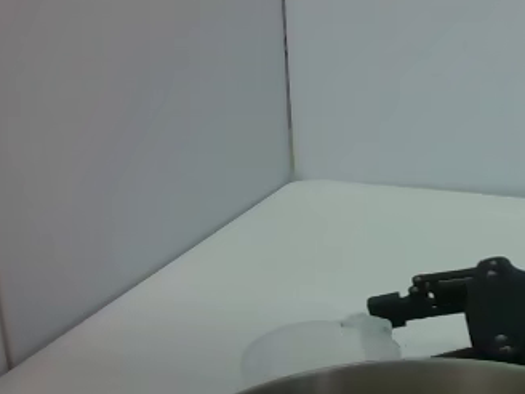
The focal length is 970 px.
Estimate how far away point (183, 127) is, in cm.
72.0
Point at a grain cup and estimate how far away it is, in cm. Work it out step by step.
Pixel: (319, 351)
Edge pixels: (242, 360), (391, 332)
Size in pixels = √((391 − 242)² + (360 − 332)²) = 152 px
Real size ≈ 9.5 cm
Depth = focal length × real size ÷ size in pixels = 970 × 9.5 ÷ 152 = 60.6 cm
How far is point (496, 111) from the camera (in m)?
0.830
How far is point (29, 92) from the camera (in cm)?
56.1
